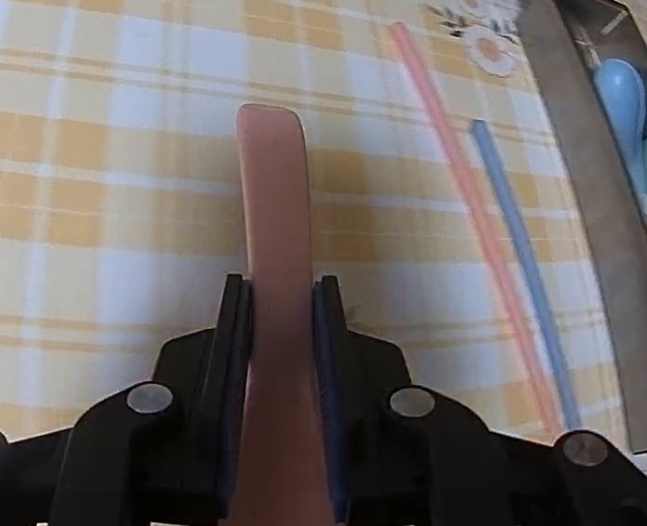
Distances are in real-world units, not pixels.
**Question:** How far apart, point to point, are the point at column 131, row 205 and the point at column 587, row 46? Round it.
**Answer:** 34 cm.

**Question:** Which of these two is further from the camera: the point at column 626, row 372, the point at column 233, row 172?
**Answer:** The point at column 626, row 372.

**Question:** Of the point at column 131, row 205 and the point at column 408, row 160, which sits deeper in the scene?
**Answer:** The point at column 408, row 160.

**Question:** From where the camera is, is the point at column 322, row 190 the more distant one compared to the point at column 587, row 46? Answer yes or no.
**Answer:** No.

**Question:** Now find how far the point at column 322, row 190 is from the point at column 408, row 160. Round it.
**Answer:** 5 cm.

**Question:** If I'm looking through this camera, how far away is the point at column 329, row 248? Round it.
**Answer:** 22 cm.

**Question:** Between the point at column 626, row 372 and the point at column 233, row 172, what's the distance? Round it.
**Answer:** 22 cm.

